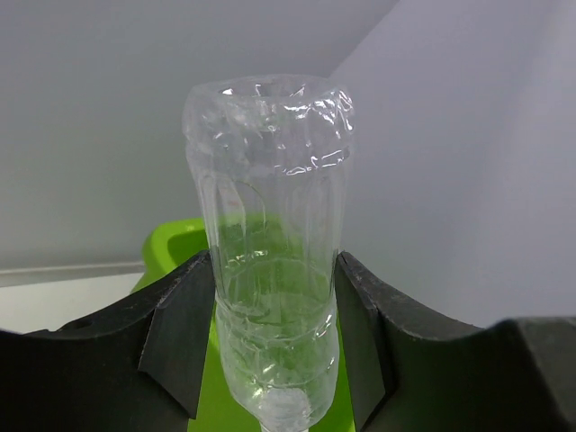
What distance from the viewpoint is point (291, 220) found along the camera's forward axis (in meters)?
0.153

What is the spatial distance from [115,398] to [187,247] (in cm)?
36.3

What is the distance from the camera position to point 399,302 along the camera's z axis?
90 millimetres

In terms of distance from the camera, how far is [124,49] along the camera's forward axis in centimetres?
41.9

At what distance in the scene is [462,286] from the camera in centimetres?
54.8

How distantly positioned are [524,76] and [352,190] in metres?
0.302

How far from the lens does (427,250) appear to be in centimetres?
57.4

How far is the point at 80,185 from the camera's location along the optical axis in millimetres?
555

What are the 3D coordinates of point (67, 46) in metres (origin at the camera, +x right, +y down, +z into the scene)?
(-0.247, -0.193, 0.384)

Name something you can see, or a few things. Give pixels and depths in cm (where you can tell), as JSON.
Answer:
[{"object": "bin", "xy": [170, 243], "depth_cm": 36.7}, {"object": "clear bottle", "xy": [269, 253]}]

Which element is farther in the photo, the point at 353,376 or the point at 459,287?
the point at 459,287

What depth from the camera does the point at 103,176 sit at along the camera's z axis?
0.567m

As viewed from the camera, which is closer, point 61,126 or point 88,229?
point 61,126

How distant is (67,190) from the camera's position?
54.9 centimetres

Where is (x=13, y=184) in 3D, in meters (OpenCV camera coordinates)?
(-0.388, -0.052, 0.488)

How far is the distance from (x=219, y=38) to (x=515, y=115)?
436mm

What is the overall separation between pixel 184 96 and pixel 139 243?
386mm

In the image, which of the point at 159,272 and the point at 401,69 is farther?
the point at 401,69
